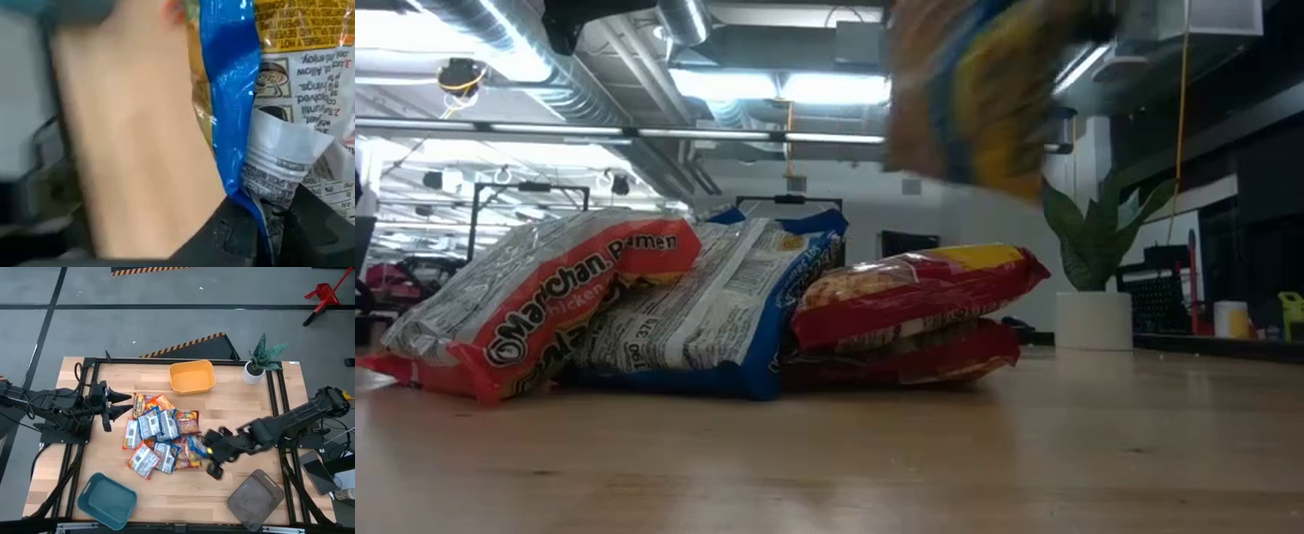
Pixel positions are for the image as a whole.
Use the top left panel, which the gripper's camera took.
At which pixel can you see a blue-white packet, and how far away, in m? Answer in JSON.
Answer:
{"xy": [310, 82], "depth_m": 0.077}

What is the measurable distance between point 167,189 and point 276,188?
0.26 metres

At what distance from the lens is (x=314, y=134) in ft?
0.24

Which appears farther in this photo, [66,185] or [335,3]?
[66,185]

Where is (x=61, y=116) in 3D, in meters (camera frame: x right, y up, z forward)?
(-0.131, 0.019, 0.405)

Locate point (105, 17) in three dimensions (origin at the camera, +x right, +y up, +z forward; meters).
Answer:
(-0.083, 0.136, 0.405)

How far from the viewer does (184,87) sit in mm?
342

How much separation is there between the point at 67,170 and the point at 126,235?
89mm

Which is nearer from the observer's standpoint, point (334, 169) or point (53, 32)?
point (334, 169)

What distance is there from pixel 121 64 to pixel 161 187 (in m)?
0.15

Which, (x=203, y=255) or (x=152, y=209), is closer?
(x=203, y=255)

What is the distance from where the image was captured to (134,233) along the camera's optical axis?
34.4 cm

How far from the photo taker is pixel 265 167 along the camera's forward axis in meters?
0.08

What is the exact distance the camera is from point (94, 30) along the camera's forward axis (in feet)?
1.35

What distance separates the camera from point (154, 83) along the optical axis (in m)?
0.36

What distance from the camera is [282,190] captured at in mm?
76

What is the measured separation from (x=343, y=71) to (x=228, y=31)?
33 millimetres

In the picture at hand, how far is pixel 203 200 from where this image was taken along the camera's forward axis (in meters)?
0.31
